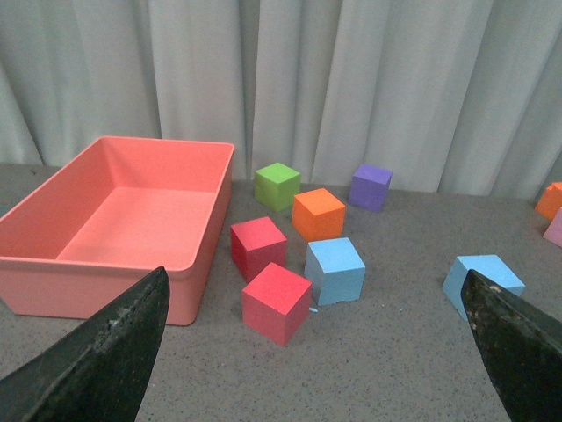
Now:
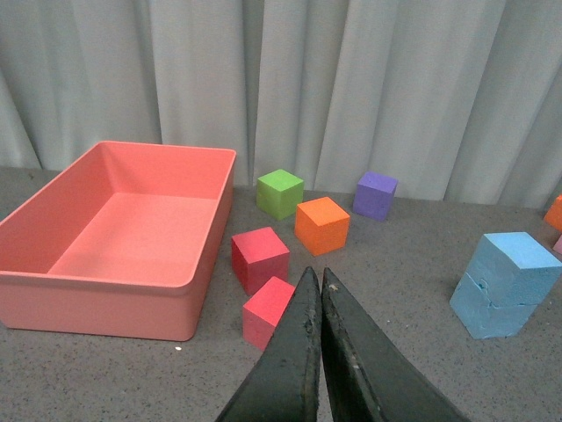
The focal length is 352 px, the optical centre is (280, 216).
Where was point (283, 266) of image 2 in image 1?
[280, 253]
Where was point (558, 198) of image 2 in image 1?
[549, 188]
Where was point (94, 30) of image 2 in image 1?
[94, 27]
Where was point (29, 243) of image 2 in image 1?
[35, 234]
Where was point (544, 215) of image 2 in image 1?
[535, 205]
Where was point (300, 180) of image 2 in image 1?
[297, 173]
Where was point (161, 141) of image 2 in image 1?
[160, 136]
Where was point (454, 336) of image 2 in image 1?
[446, 318]
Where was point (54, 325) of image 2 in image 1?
[61, 311]
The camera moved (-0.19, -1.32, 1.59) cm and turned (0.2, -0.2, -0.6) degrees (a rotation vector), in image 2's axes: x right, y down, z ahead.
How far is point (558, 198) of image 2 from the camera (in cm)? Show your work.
Match in image 1: (549, 188)
Lens distortion: small
Without the rotation = (549, 188) rotated by (-0.2, 0.2, 0.6) degrees = (551, 192)
Shift in x = 551 − 558 = -7 px, too small to triangulate
Depth ≈ 65.2 cm
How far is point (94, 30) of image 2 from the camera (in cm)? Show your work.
Match in image 1: (94, 27)
Lens distortion: small
Without the rotation = (94, 27) rotated by (-0.2, 0.2, 0.6) degrees = (98, 27)
Shift in x = 98 − 94 = 4 px, too small to triangulate
Depth ≈ 55.9 cm
